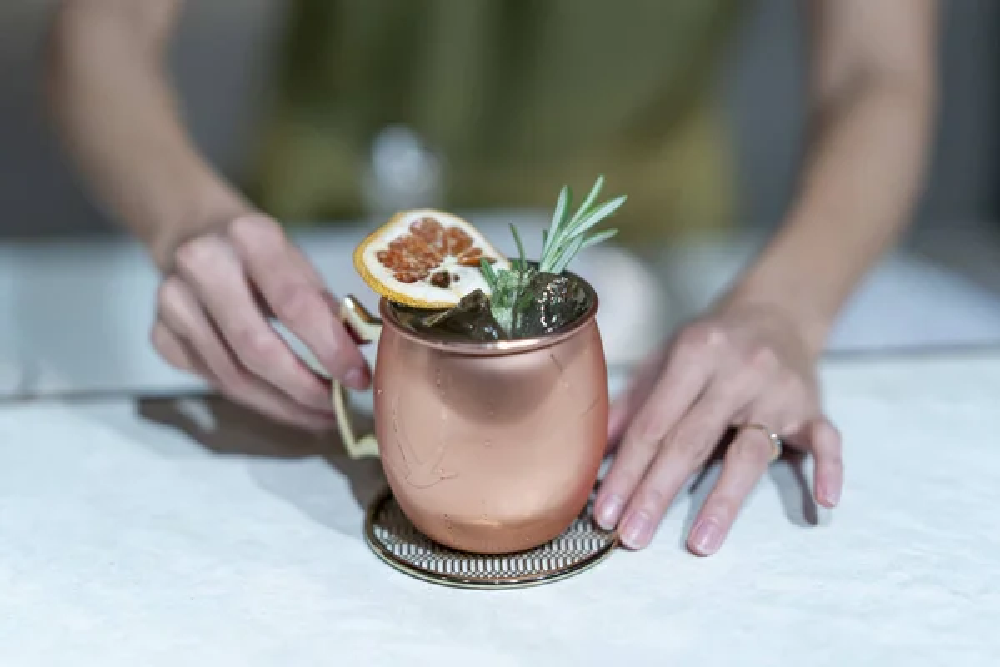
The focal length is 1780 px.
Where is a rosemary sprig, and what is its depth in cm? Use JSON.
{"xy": [552, 250], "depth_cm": 69.9}
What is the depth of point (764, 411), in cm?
78.8
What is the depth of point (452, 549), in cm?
71.8
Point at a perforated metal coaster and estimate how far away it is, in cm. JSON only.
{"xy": [475, 566], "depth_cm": 70.8}
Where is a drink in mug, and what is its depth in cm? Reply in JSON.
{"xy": [484, 377], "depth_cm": 66.1}
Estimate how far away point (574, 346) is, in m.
0.674
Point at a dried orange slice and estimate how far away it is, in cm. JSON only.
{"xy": [425, 259], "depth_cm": 70.4}
